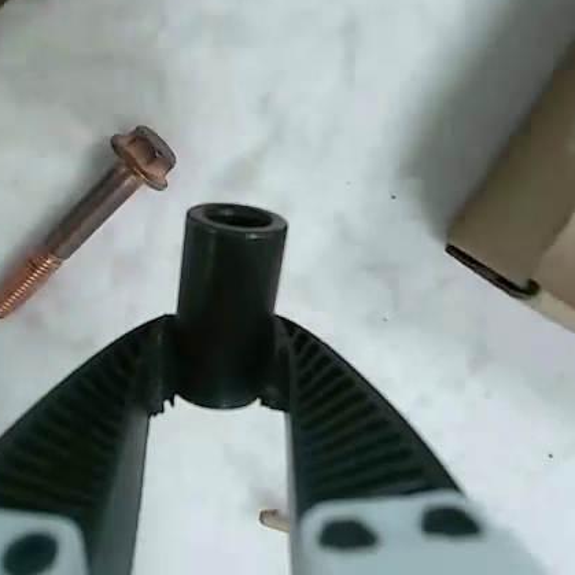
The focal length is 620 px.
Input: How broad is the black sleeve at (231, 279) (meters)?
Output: 0.018 m
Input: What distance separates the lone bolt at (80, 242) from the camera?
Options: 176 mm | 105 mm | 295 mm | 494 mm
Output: 176 mm
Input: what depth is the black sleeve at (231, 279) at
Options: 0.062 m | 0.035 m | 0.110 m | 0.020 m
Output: 0.110 m
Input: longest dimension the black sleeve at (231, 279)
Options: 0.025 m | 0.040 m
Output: 0.040 m
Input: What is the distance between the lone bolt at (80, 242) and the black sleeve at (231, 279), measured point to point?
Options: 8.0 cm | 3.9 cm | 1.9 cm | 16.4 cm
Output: 8.0 cm
